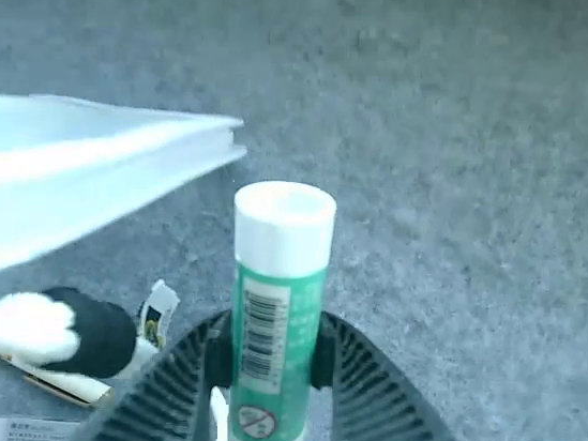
i need the depth for point <465, 286>
1. 0.25 metres
2. 0.46 metres
3. 0.87 metres
4. 1.62 metres
1

Determine whether point <579, 278> or the green-and-white glue stick located at <272, 297> is closer to the camera.
1. the green-and-white glue stick located at <272, 297>
2. point <579, 278>
1

Estimate how far from the lens point <331, 298> is.
1. 0.14 metres
2. 0.25 metres
2

Depth of point <534, 151> from the viewer?
1. 0.13 metres
2. 0.58 metres
3. 0.27 metres
4. 1.21 metres
3

Which is at less depth: point <496, 233> or point <294, 231>?
1. point <496, 233>
2. point <294, 231>
2

Where along the depth axis is point <74, 256>, counting from the camera?
1. 0.14 metres
2. 0.08 metres
3. 0.49 metres
4. 0.27 metres
4

